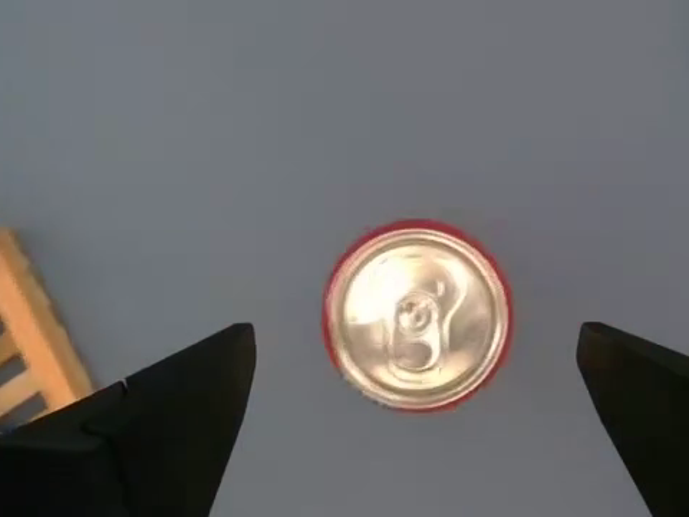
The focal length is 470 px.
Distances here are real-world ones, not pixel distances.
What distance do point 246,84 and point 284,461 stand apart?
0.242 meters

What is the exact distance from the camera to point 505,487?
259 millimetres

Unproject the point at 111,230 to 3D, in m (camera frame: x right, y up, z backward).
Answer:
(-0.152, 0.018, -0.314)

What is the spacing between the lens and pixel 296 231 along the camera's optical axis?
29.6 cm

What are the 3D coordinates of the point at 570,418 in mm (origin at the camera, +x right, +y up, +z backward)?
(130, -92, -258)

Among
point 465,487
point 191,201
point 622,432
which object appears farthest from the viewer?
point 191,201

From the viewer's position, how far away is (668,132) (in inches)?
10.63

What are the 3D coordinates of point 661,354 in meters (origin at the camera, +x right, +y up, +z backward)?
(0.059, -0.018, -0.083)

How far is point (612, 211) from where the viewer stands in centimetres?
26.9

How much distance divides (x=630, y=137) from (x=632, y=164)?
0.017m

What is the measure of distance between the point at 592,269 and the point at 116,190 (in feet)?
1.004

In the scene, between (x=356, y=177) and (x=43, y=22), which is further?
(x=43, y=22)

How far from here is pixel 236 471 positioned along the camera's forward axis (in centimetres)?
28.3

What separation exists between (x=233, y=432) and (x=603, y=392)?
77 mm

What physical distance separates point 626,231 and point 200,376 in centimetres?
27.0

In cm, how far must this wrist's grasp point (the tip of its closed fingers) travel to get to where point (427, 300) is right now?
4.7

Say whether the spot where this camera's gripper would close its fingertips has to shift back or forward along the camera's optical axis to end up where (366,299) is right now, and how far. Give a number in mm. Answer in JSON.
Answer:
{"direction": "forward", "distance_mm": 45}

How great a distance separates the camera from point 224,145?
1.018 feet

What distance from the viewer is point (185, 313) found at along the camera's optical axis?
299 mm

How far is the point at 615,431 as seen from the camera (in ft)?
0.295

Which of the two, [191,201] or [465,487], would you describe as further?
[191,201]

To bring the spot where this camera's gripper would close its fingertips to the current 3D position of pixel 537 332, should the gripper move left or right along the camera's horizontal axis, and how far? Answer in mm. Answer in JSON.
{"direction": "right", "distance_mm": 97}

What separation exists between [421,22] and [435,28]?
0.41 inches

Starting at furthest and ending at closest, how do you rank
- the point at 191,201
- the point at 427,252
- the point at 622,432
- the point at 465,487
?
the point at 191,201 > the point at 465,487 > the point at 427,252 > the point at 622,432

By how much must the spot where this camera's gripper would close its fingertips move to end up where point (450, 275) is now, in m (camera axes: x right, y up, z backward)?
(0.019, 0.014, -0.047)

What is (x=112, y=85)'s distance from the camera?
0.327 m

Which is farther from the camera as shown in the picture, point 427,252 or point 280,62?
point 280,62
